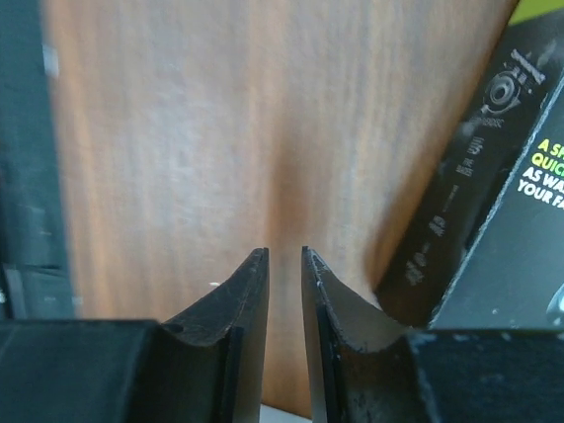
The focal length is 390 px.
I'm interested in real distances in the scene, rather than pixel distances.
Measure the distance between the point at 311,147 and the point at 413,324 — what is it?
8.7cm

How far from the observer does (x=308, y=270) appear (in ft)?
0.394

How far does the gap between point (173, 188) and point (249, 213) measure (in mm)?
37

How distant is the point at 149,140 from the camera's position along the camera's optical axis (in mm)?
176

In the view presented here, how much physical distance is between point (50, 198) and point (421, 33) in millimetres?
186

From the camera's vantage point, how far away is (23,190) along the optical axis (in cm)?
18.5

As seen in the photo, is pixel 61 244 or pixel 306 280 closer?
pixel 306 280

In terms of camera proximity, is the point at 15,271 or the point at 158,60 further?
the point at 15,271

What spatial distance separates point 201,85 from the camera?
0.170 meters

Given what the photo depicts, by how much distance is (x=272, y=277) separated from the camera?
19.6 centimetres

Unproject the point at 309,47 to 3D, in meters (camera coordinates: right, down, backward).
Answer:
(0.012, -0.071, -0.167)

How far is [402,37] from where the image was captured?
166mm

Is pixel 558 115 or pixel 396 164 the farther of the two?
pixel 396 164

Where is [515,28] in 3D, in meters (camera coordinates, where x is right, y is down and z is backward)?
(0.095, -0.075, -0.154)

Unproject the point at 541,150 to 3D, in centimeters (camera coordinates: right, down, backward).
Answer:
(8.7, -2.0, -12.8)

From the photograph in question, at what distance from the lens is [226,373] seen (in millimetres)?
49

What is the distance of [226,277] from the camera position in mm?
196

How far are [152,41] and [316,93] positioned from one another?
74 millimetres

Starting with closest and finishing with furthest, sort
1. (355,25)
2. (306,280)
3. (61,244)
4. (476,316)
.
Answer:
(306,280)
(476,316)
(355,25)
(61,244)

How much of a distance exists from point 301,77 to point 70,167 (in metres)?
0.113

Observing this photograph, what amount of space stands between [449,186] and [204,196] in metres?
0.109

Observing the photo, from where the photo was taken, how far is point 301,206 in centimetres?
18.6

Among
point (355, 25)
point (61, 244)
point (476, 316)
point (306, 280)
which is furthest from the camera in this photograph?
point (61, 244)
